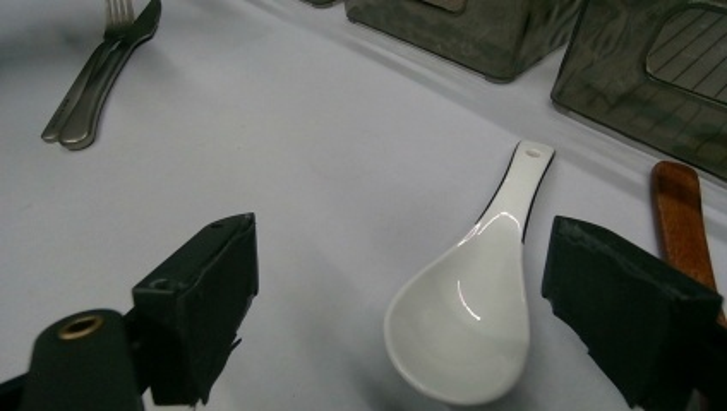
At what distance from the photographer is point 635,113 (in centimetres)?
16.9

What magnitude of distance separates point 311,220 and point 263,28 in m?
0.207

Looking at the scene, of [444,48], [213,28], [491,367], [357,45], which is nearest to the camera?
[491,367]

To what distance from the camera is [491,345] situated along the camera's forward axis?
111mm

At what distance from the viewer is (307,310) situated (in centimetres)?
13.8

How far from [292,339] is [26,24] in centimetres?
41.0

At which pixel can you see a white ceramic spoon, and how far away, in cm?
[475,315], 11.9 cm

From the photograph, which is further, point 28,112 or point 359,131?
point 28,112

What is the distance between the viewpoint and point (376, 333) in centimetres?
13.0

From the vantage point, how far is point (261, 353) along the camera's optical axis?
12.8cm

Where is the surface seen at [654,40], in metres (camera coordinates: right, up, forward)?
(0.118, 0.067, 0.150)

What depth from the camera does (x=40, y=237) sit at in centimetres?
17.3

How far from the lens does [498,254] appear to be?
0.133m

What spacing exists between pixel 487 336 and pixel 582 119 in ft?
0.459

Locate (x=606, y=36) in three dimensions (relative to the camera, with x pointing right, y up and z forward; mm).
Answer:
(106, 74, 162)

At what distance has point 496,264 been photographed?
5.14 inches

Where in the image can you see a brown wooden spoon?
[681,223]

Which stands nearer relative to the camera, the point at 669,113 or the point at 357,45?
the point at 669,113

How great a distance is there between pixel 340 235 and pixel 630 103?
0.144 meters
